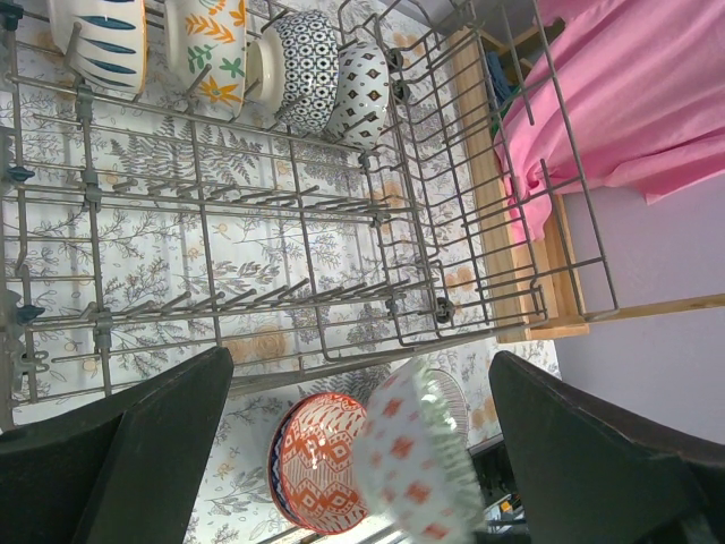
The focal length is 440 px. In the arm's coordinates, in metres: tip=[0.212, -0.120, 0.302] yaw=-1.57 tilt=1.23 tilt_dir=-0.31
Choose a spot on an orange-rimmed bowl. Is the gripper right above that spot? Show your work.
Orange-rimmed bowl: pixel (318, 481)
Spot straight below the gripper: (127, 363)
Gap right in the picture: about 0.172 m
Gap up in the picture: about -0.106 m
Picture right, in the arm's axes = (cos(yaw), sin(yaw)) = (cos(-1.57), sin(-1.57)) = (0.001, -1.000)
Picture up, in the arm's axes = (-sin(yaw), cos(yaw)) = (1.000, 0.001)
Move = gap right * picture right + gap up * picture up = 0.172 * (0.001, -1.000) + (-0.106) * (1.000, 0.001) = (-0.106, -0.172) m
New position = tip + move = (0.212, -0.120) + (-0.106, -0.172) = (0.106, -0.292) m
Distance to move = sqrt((-0.106)^2 + (-0.172)^2) = 0.202 m
Lined up (within 0.02 m)? 0.202 >= 0.02, so no
